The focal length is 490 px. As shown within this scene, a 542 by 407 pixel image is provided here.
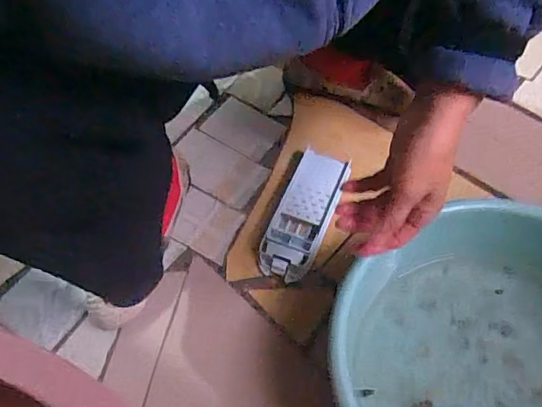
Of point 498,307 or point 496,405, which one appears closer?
point 496,405

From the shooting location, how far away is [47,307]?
59.3 cm

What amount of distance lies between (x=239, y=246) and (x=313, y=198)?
0.115 metres

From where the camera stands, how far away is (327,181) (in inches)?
25.66

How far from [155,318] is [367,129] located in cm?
36.9

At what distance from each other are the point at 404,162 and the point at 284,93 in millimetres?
381

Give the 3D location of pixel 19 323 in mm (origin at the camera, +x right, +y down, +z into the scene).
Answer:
(-297, 142, 580)

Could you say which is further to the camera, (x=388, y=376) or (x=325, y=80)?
(x=325, y=80)

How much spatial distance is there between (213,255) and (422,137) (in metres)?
0.326

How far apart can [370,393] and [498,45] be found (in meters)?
0.349

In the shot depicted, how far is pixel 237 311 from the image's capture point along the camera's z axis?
581 millimetres

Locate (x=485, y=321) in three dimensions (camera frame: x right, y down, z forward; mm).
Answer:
(245, 135, 536)

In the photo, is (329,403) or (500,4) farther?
(329,403)

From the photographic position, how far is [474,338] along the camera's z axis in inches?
20.73

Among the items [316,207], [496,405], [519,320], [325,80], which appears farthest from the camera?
[325,80]

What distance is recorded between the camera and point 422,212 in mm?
410

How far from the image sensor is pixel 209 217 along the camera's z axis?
651 millimetres

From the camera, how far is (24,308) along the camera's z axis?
59.0 cm

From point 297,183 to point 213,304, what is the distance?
19.2 centimetres

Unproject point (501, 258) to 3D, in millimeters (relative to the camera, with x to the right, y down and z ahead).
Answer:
(281, 67, 574)

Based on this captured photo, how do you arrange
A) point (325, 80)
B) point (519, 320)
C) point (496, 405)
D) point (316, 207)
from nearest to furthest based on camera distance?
1. point (496, 405)
2. point (519, 320)
3. point (316, 207)
4. point (325, 80)

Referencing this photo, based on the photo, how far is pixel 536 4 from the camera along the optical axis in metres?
0.357

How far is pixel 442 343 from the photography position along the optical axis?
531mm
